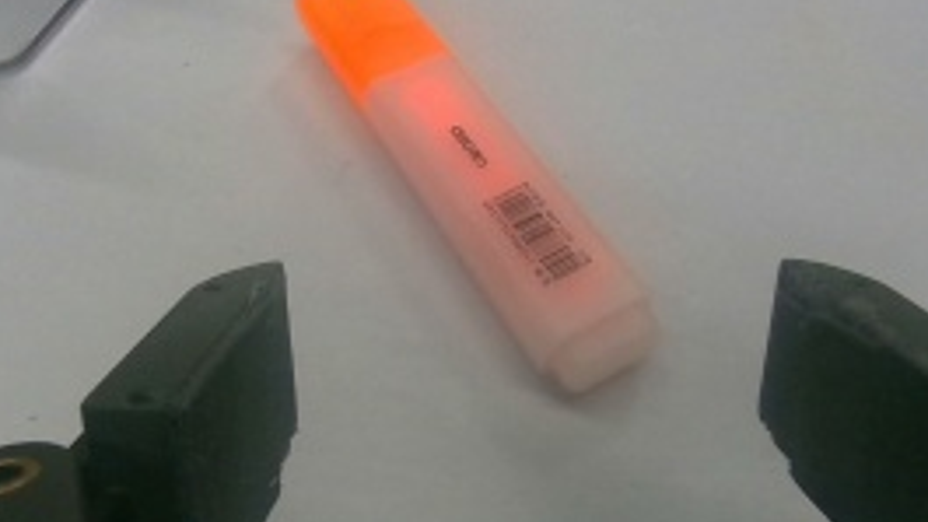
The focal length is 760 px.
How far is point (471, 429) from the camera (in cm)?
14.1
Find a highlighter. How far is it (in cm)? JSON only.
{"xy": [562, 289], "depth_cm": 13.9}
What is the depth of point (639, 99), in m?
0.18
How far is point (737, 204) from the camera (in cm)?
16.8
